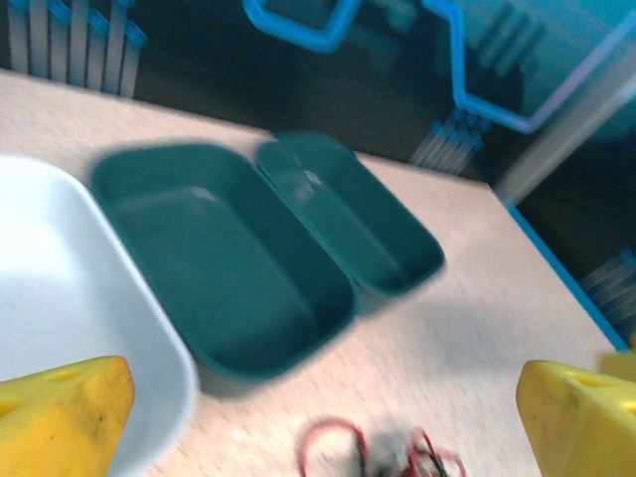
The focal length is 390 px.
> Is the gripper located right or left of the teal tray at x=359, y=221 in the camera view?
Left.
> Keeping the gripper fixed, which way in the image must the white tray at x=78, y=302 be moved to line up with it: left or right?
Right.
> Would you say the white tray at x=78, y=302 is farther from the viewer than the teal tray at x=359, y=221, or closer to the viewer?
Closer.
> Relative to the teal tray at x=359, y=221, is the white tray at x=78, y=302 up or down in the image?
Down.
